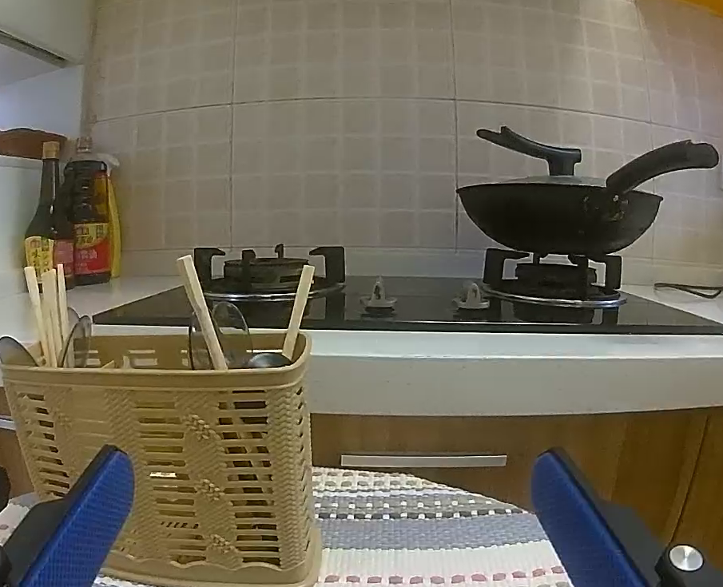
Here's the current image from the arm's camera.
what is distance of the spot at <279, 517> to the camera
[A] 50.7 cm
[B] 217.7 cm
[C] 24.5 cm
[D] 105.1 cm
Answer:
[C]
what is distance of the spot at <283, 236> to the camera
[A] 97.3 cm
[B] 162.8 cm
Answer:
[A]
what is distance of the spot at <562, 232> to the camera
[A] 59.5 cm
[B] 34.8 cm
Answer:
[A]
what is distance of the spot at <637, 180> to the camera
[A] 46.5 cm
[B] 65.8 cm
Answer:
[A]
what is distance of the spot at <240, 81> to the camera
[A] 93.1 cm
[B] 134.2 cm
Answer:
[A]
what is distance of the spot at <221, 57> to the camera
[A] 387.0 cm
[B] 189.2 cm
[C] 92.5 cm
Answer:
[C]
